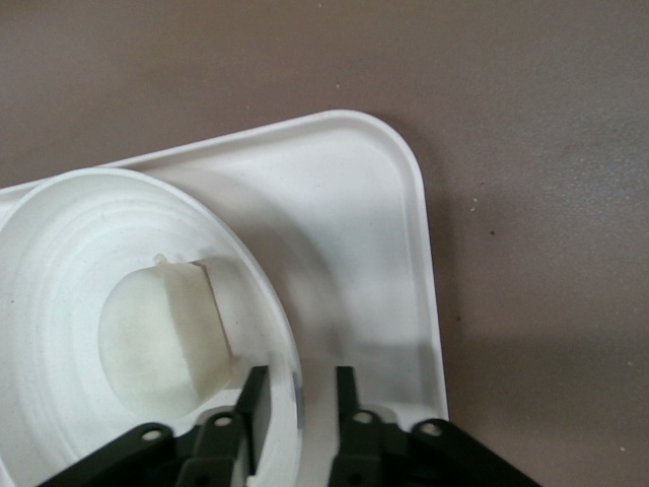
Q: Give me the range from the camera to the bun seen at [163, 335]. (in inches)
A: 6.2 in.
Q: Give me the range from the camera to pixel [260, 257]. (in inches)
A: 7.0 in.
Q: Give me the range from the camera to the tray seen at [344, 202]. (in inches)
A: 6.4 in.
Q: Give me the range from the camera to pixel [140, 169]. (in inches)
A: 7.6 in.
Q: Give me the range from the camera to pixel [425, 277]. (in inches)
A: 5.9 in.
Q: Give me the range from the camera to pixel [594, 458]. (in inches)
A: 5.6 in.
